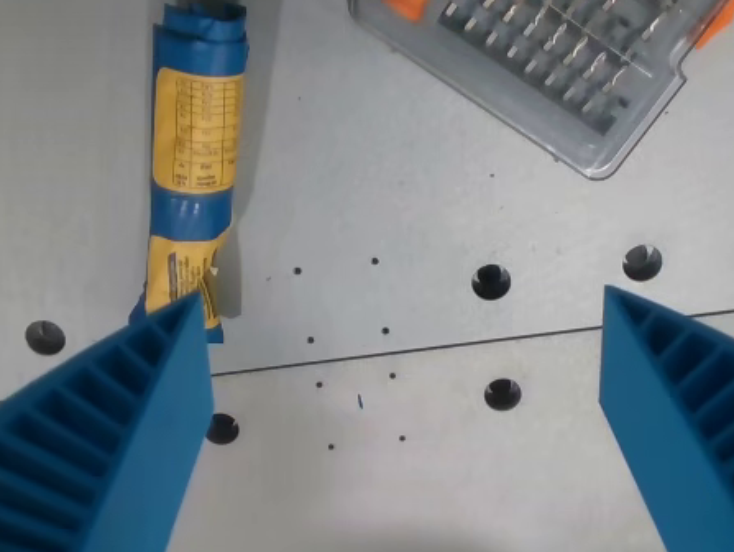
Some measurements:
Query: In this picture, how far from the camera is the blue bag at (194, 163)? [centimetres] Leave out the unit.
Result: 40.7
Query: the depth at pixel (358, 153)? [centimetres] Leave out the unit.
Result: 43.8
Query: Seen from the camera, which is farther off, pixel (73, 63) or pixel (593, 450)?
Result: pixel (593, 450)
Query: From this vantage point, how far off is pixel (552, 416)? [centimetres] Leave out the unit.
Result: 49.3
